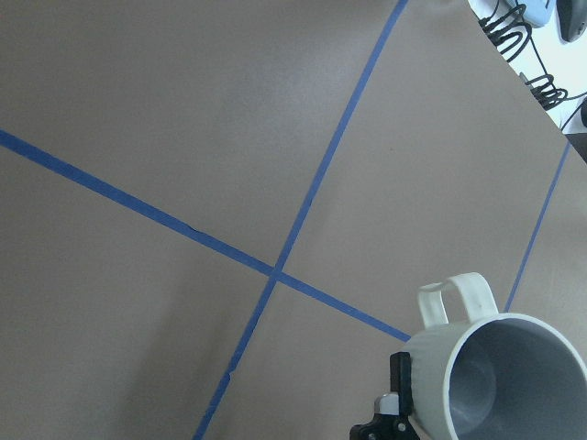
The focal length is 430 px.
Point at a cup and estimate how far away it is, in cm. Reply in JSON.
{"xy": [496, 376], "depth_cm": 30.0}
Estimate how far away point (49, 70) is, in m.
0.309
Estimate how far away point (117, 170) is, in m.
0.340
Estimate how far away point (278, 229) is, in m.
0.421
